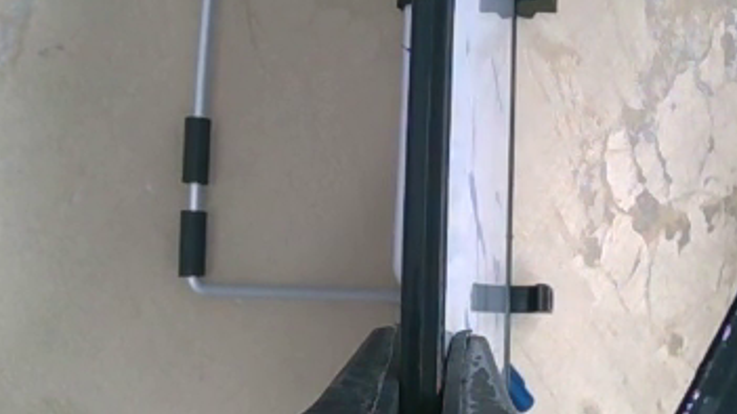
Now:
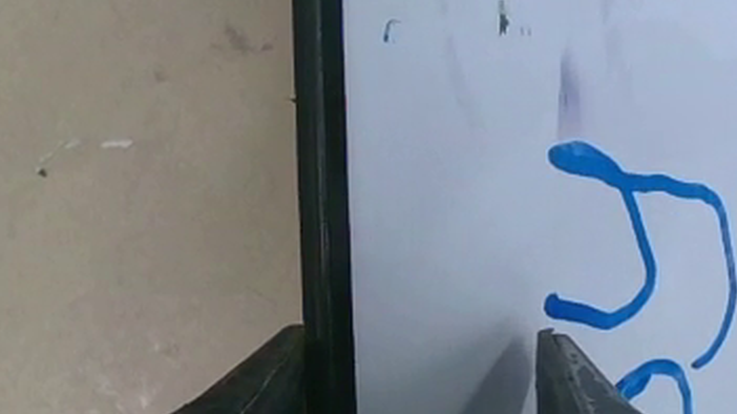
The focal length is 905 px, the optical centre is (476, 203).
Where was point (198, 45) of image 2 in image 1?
out of view
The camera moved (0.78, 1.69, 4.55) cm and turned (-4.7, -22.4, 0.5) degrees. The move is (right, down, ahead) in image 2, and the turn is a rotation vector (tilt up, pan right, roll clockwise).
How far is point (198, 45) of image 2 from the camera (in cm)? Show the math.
In image 1: out of view, so can't triangulate
Estimated depth ≈ 30.5 cm
